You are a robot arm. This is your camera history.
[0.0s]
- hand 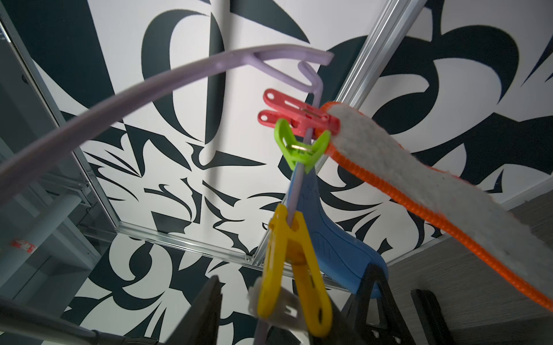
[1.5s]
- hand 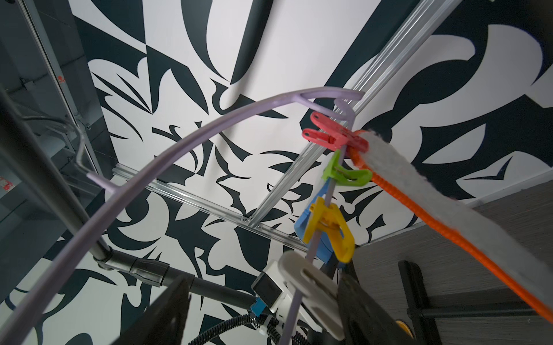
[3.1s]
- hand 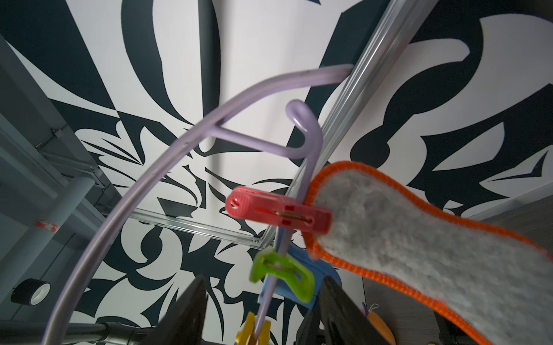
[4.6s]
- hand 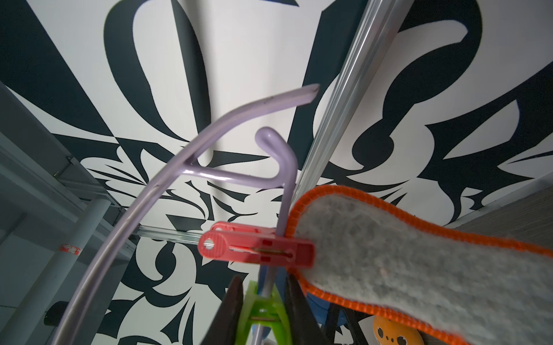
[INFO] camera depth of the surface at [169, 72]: 11 in.
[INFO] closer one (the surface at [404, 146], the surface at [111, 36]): The surface at [111, 36].
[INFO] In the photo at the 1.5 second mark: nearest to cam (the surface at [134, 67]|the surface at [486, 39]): The surface at [486, 39].
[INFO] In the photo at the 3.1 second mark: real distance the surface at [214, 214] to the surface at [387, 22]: 24 in.
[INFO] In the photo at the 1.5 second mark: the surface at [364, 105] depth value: 13 in.
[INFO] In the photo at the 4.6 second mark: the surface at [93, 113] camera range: 13 in.
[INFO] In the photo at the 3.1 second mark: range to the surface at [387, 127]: 13 in.
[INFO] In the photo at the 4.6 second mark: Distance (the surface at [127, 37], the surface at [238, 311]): 12 in.
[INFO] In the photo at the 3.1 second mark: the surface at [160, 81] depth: 12 in.
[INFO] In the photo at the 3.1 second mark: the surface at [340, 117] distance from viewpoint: 11 in.
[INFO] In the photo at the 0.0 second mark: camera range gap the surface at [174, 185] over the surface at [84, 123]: 17 in.
